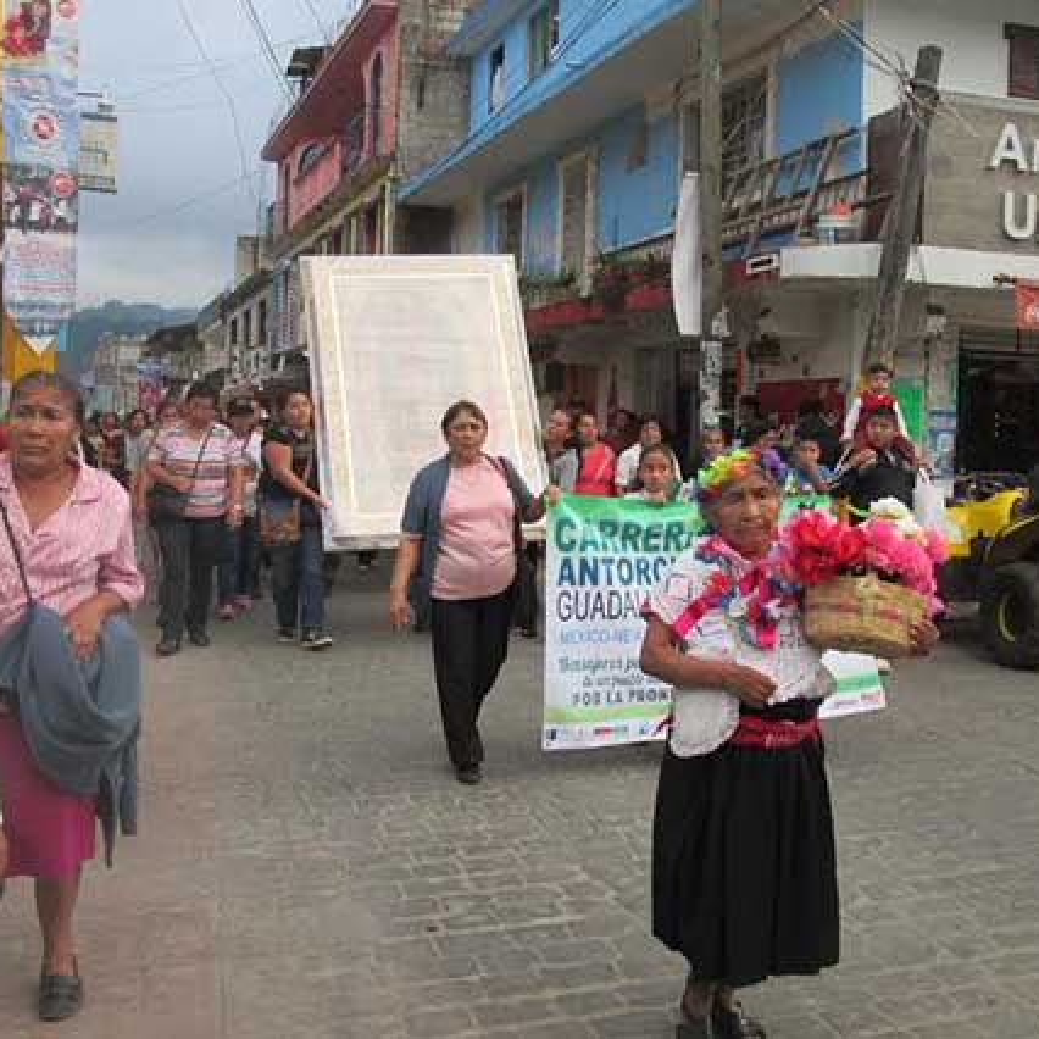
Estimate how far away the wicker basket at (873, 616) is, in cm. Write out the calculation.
Edges: (800, 605), (932, 624)
Physical span ≈ 33.6 cm
Apparent span = √((932 − 800)² + (624 − 605)²) = 133 px
Focal length ≈ 1290 px
Distance = focal length × physical span / apparent span = 1290 × 33.6 / 133 = 325.9 cm
